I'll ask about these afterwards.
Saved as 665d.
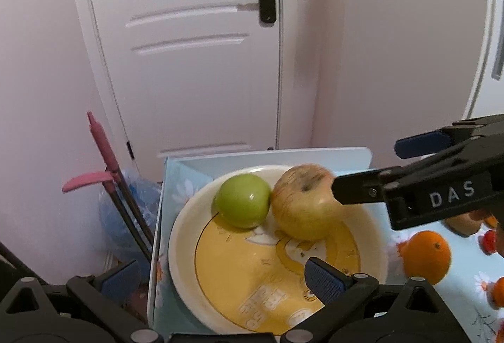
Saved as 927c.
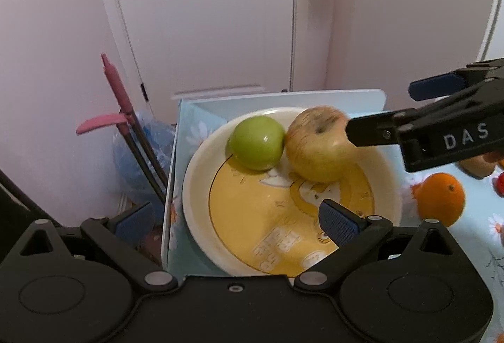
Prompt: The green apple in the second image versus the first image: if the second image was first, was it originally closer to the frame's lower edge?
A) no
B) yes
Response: A

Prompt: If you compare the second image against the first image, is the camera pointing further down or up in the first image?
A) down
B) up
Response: B

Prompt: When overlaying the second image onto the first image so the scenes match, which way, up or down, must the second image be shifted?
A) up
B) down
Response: B

